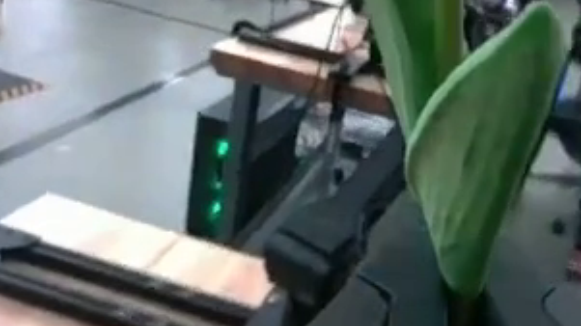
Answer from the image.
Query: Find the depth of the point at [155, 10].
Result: 530.1 cm
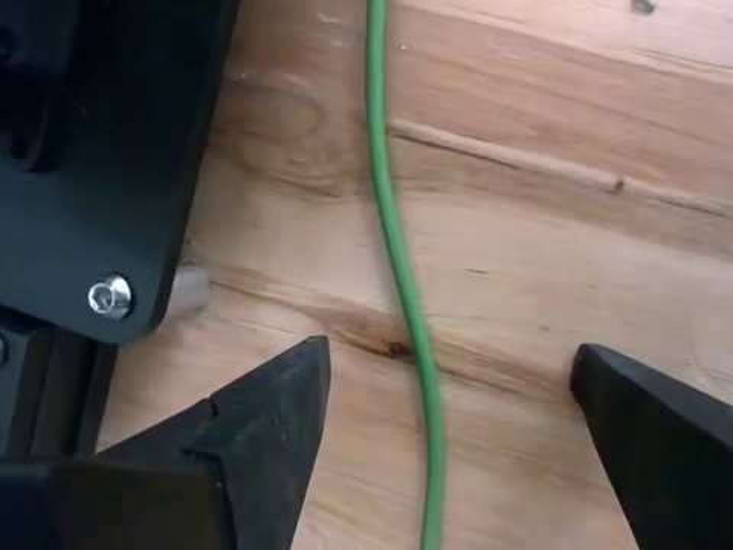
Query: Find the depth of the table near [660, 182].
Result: 9.4 cm
